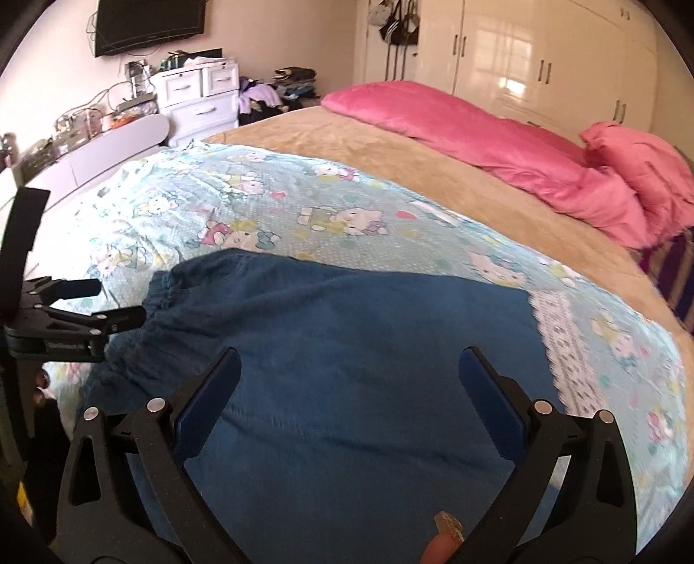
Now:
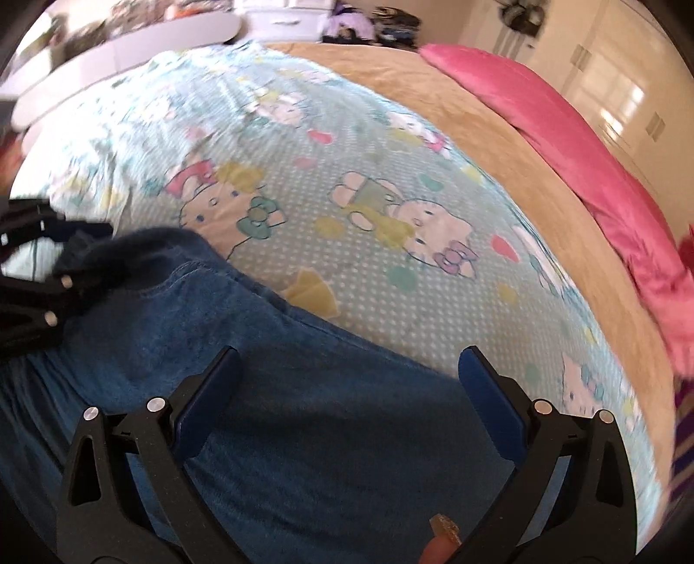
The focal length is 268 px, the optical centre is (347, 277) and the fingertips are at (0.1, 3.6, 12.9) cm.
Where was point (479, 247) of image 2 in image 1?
[388, 219]
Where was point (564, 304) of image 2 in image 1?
[461, 229]
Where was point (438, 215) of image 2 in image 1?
[359, 213]
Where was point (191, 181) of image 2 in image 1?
[218, 235]
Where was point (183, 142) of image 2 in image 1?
[197, 217]
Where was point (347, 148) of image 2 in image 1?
[296, 196]
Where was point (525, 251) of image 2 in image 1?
[420, 212]
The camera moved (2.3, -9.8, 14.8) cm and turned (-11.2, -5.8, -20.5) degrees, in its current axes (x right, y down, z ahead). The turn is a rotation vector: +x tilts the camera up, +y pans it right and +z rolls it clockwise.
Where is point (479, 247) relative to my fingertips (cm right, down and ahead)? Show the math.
Match in image 1: (388, 219)
Lens distortion: small
With the camera's turn undone = (388, 219) rotated by (11.2, 5.8, 20.5) degrees = (448, 185)
Parallax in y = 185 - 247 = -62 px
Pixels from centre = 185 - 277 = -92 px
Depth = (focal length * move down - pixels from centre * move ahead) / parallax = (268 * (-9.8) - (-92) * 14.8) / (-62) = (-2626.4 - (-1361.6)) / (-62) = -1264.8 / (-62) = 20.4 cm
Right of the camera ≈ 11.1 cm
Down from the camera ≈ -2.5 cm
From the fingertips = (right, down, depth) - fingertips = (11.1, -2.5, 20.4) - (0.1, 3.6, 12.9) = (11.0, -6.1, 7.5) cm
Is that point where the fingertips would close? no
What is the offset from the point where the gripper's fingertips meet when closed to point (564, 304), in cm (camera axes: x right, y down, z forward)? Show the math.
Match in image 1: (461, 229)
Lens distortion: too large to triangulate
Depth ≈ 20.1 cm
Right of the camera ≈ 21.7 cm
Down from the camera ≈ 2.7 cm
From the fingertips = (right, down, depth) - fingertips = (21.7, 2.7, 20.1) - (0.1, 3.6, 12.9) = (21.6, -0.9, 7.2) cm
Is that point where the fingertips would close? no
